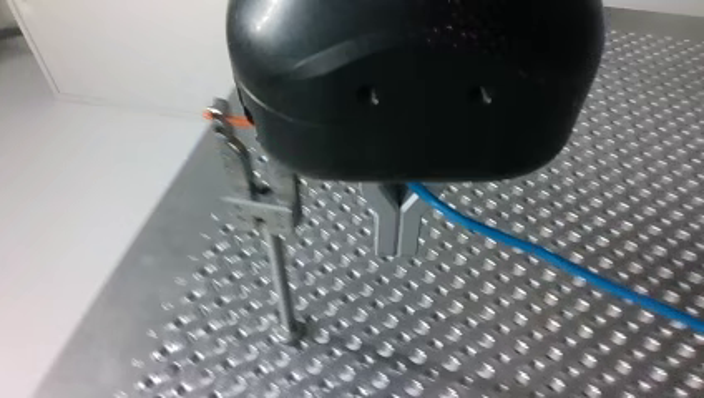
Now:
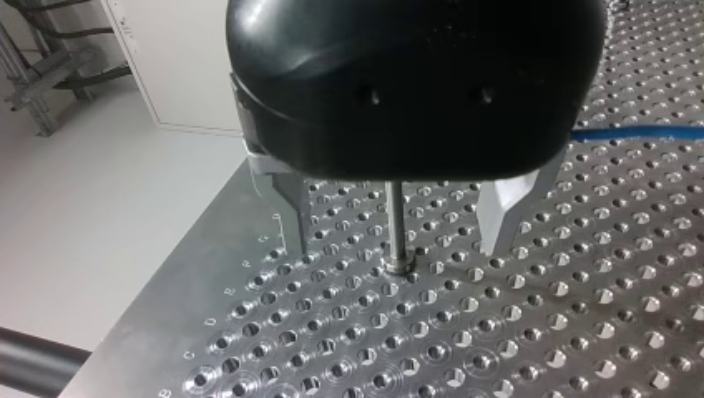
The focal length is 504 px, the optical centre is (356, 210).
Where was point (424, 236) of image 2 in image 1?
[315, 303]
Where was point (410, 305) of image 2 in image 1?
[298, 375]
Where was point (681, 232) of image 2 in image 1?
[518, 302]
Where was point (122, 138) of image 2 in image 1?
[15, 108]
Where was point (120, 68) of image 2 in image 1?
[8, 29]
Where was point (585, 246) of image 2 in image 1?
[444, 314]
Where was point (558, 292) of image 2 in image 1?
[419, 359]
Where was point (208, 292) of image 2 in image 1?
[115, 364]
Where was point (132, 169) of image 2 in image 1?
[27, 145]
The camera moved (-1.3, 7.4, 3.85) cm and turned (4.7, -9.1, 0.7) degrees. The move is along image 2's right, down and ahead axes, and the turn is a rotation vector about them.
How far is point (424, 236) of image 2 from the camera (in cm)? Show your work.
Same point in image 1: (315, 303)
Lens distortion: small
Without the rotation = (315, 303) rotated by (-4.7, 9.1, -0.7) degrees = (397, 347)
Disparity in y = 347 - 236 = 111 px
Pixels from centre = 347 - 210 = 137 px
Depth = (focal length * move down - pixels from centre * move ahead) / disparity = (504 * 7.4 - 137 * 3.85) / 111 = (3729.6 - 527.45) / 111 = 3202.15 / 111 = 28.8 cm
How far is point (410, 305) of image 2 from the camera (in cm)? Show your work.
Same point in image 1: (298, 375)
Lens distortion: small
Without the rotation = (298, 375) rotated by (-4.7, 9.1, -0.7) degrees = (380, 421)
Disparity in y = 421 - 305 = 116 px
Pixels from centre = 421 - 210 = 211 px
Depth = (focal length * move down - pixels from centre * move ahead) / disparity = (504 * 7.4 - 211 * 3.85) / 116 = (3729.6 - 812.35) / 116 = 2917.25 / 116 = 25.1 cm
